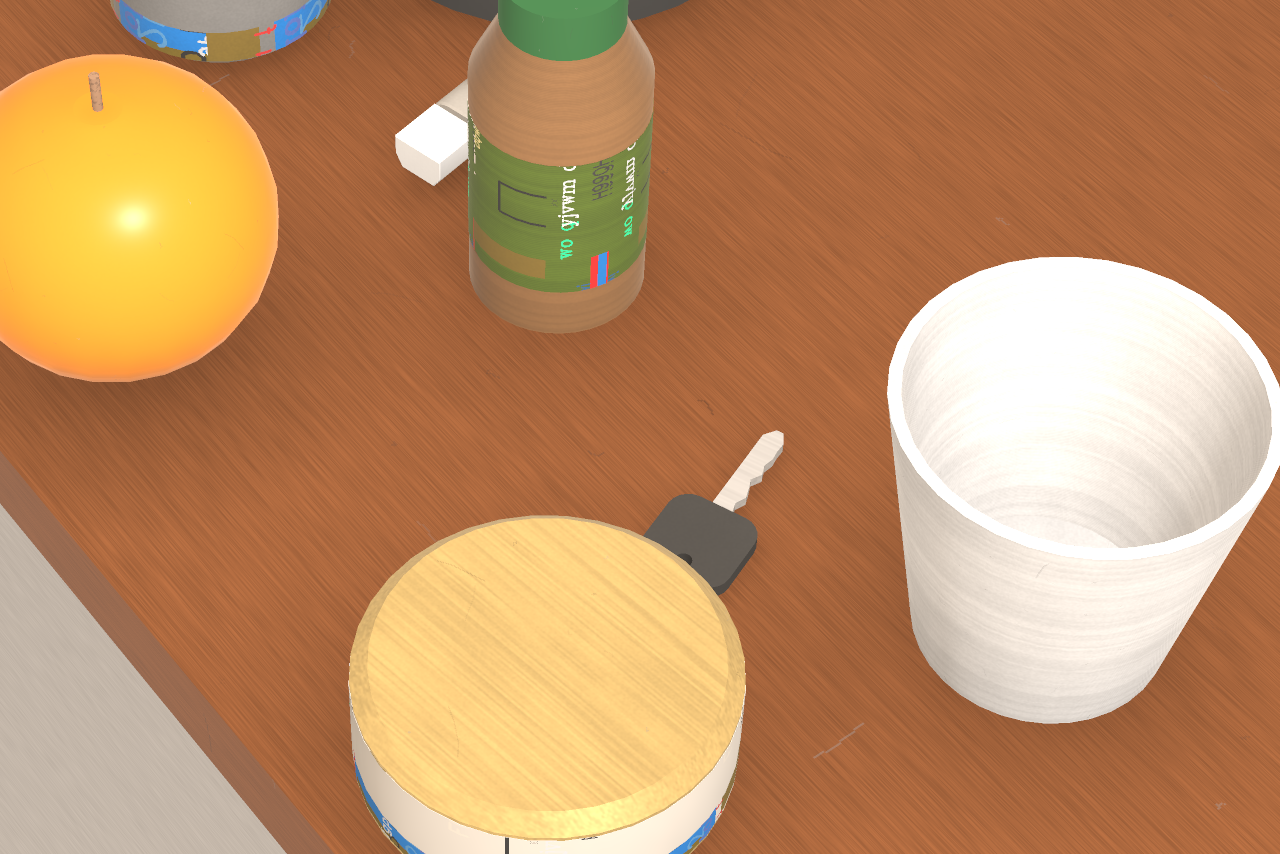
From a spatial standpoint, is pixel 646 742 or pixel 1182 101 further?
pixel 1182 101

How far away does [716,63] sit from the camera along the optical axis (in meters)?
0.847

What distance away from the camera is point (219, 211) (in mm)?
726

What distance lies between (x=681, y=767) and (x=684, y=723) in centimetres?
1.1

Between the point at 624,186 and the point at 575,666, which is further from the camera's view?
the point at 624,186

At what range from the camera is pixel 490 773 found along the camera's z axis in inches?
25.83

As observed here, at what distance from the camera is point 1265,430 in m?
0.674

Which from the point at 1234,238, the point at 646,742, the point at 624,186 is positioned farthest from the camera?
the point at 1234,238

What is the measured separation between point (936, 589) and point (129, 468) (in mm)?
197

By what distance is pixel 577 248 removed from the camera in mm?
760

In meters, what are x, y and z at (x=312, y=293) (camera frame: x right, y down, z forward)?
(-0.081, -0.033, 0.788)

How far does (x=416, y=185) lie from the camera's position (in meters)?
0.814

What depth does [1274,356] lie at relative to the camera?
2.580 ft

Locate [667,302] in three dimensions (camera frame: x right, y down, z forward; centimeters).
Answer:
(0.7, -3.1, 79.1)

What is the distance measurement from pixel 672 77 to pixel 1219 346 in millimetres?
206

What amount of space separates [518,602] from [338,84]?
206mm

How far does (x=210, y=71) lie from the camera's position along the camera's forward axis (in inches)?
32.99
